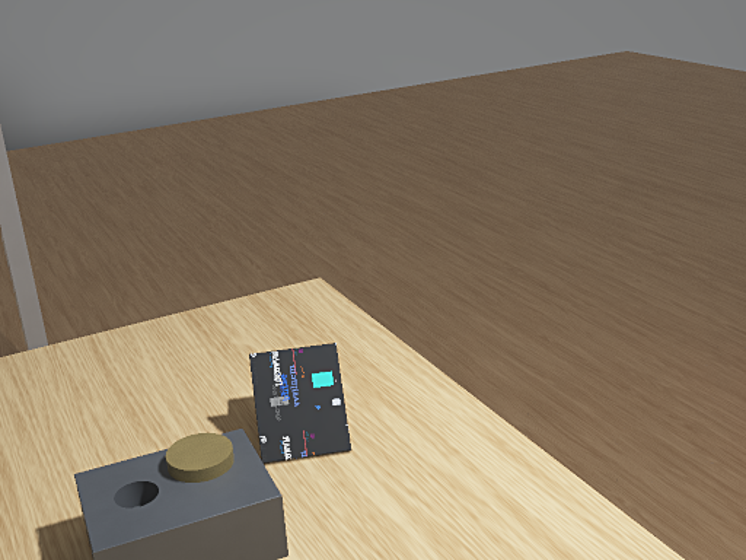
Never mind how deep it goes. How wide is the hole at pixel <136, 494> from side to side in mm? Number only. 31
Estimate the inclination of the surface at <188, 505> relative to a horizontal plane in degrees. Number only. 0
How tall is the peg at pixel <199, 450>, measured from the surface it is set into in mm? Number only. 10
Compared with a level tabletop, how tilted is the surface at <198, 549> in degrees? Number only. 90
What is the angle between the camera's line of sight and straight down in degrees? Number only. 67
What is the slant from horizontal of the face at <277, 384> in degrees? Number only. 52
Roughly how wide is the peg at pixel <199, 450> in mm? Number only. 48
